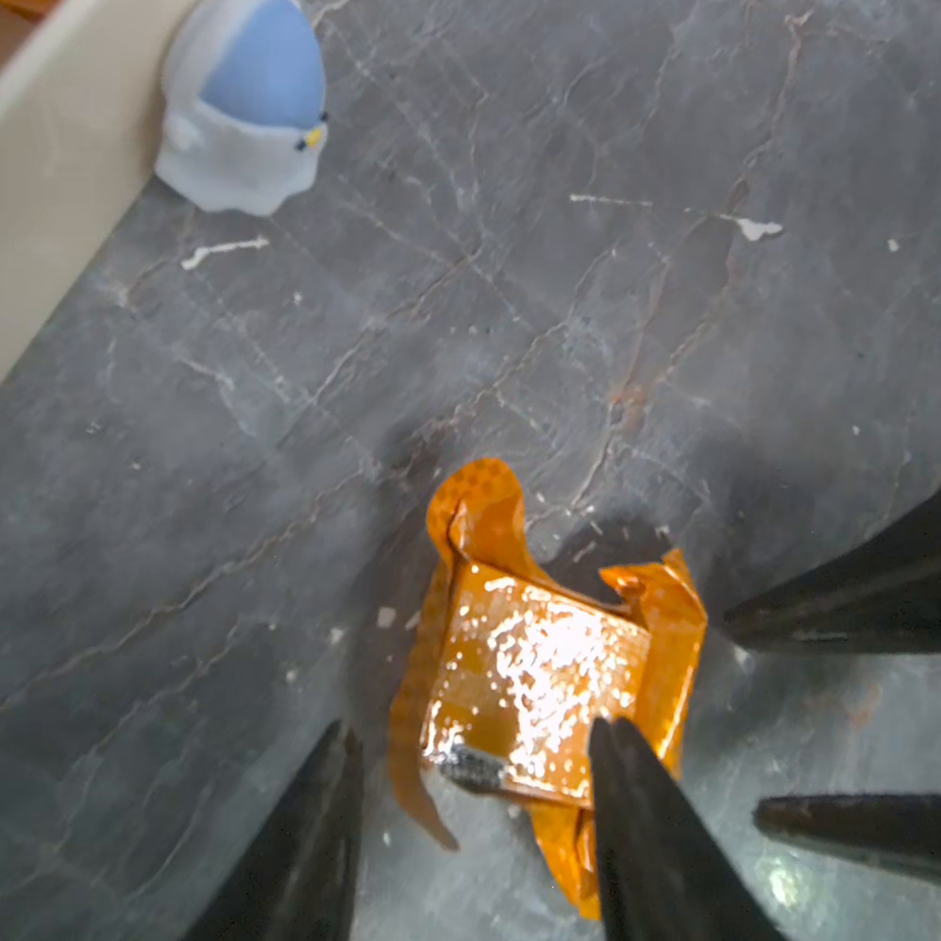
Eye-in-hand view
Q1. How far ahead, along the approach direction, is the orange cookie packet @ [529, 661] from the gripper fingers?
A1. 0.6in

